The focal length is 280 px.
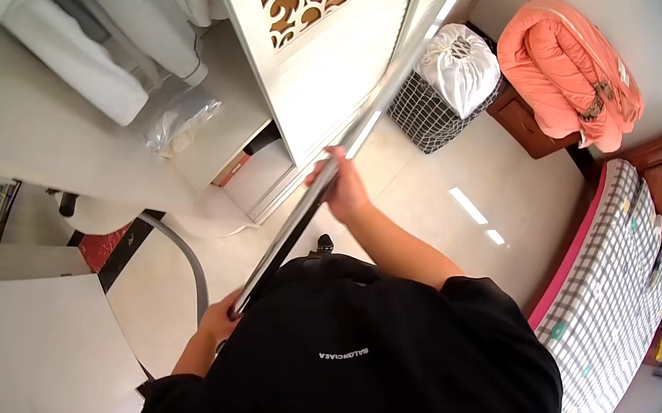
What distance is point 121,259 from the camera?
1.359 m

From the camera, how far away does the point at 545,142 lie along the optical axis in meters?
1.218

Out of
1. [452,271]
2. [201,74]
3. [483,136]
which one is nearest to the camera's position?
[452,271]

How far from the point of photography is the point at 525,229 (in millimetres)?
1443

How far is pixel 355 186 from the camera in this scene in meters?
0.465

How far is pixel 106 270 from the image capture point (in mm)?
1355

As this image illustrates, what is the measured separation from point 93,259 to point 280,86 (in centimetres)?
174.9

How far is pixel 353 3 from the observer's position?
0.559 meters

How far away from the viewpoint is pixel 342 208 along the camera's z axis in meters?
0.469

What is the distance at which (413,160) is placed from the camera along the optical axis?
4.741 ft

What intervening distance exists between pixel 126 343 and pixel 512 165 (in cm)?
283.2

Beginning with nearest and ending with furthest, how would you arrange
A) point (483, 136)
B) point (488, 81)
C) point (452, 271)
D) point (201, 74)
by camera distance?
point (452, 271) → point (201, 74) → point (488, 81) → point (483, 136)

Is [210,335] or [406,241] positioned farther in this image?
[210,335]

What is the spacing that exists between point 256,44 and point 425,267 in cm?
48.9

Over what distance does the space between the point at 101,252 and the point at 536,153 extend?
9.299ft

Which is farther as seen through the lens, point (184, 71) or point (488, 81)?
point (488, 81)

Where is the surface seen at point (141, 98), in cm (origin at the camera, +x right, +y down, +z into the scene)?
(-39.6, -22.7, 45.2)

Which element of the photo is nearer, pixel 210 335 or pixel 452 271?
pixel 452 271

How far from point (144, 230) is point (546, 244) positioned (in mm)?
2476

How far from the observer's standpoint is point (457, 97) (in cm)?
101.7

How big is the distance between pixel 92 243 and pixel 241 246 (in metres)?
1.125

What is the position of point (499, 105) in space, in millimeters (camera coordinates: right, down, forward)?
(1072, -622, 1436)

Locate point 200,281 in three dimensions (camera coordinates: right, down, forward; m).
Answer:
(-0.540, 0.317, 1.039)
